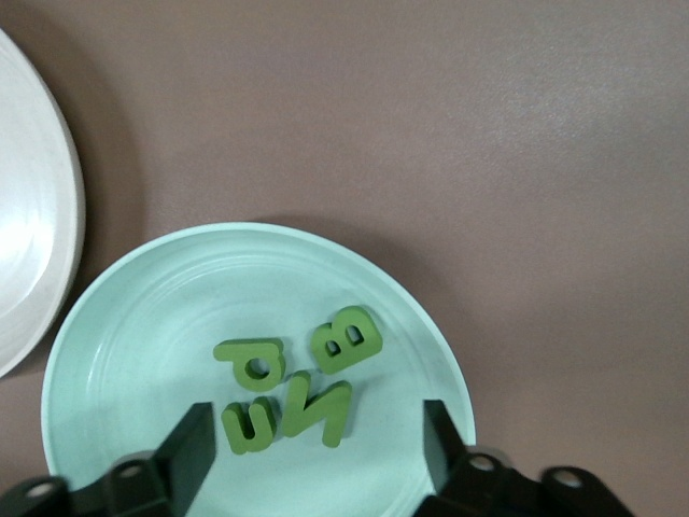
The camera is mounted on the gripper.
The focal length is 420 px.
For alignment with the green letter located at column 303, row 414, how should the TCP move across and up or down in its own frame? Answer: 0.4 in left; 0.7 in down
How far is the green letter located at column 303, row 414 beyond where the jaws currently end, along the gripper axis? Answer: 1.3 in
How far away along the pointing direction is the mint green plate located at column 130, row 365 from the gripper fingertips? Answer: 1.9 in
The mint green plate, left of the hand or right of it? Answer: left
